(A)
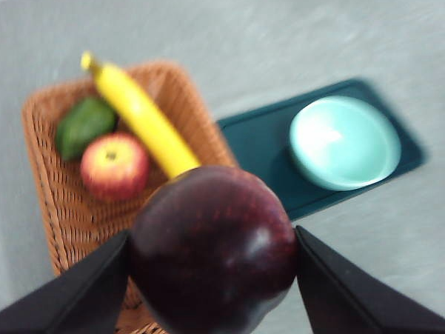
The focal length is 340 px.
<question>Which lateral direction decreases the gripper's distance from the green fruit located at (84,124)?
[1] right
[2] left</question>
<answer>2</answer>
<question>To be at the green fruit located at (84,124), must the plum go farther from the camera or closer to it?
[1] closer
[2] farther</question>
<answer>2</answer>
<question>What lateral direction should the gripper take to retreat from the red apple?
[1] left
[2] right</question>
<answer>2</answer>
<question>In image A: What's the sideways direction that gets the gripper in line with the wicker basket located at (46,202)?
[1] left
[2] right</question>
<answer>1</answer>
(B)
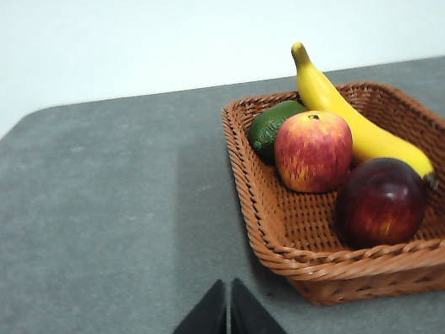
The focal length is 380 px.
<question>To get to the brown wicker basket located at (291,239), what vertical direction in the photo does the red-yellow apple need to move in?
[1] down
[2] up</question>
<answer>1</answer>
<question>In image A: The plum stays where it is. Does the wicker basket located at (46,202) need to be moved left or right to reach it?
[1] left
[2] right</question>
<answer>2</answer>
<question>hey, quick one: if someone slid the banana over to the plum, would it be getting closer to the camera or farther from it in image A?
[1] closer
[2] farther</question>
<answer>1</answer>
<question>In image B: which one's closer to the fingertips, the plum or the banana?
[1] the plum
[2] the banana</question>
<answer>1</answer>
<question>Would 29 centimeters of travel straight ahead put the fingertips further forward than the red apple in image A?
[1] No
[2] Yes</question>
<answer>2</answer>
